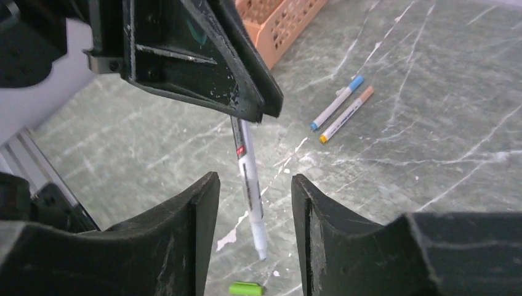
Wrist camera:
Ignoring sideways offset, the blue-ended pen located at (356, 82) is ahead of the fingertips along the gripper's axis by 11 inches.
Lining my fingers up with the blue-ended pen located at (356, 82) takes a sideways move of 6 inches right.
